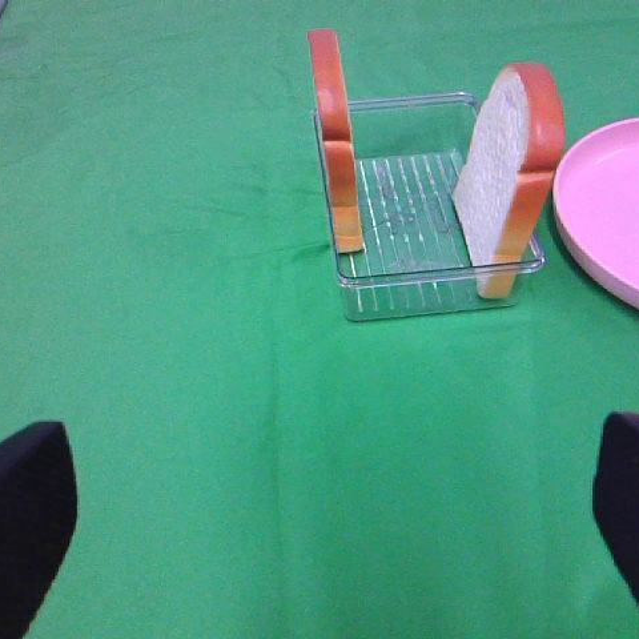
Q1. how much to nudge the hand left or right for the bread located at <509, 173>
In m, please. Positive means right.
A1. +0.108

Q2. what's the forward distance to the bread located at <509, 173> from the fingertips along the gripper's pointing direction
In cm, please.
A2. 28.8

